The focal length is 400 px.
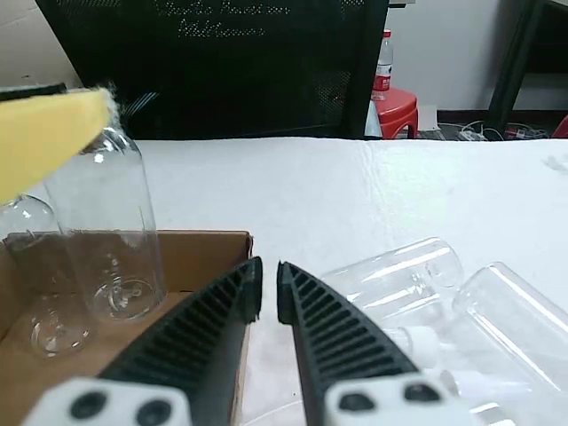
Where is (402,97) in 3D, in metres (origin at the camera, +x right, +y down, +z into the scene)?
(0.396, -0.419, 1.449)

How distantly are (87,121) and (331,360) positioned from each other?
10.1cm

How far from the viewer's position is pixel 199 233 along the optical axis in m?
0.236

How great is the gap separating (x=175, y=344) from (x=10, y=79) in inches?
50.04

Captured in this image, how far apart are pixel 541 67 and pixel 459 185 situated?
1.798m

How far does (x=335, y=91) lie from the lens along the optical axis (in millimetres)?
595

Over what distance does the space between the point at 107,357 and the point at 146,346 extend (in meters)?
0.168

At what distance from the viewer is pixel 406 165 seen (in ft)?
1.335

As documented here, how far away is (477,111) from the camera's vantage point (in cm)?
203.3

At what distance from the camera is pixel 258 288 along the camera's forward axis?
0.132 metres

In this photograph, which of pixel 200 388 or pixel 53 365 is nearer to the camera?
pixel 200 388

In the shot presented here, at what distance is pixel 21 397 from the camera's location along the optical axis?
8.30 inches

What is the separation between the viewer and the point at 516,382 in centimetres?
22.1

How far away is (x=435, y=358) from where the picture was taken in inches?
9.03

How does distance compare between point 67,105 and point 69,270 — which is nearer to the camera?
point 67,105

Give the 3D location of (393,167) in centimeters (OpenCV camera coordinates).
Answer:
(10.2, -4.6, 40.4)

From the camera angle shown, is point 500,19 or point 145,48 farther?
point 500,19

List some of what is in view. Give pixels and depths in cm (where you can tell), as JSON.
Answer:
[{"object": "brown cardboard box", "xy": [197, 242], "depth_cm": 24.0}, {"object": "held bottle", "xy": [107, 223]}]
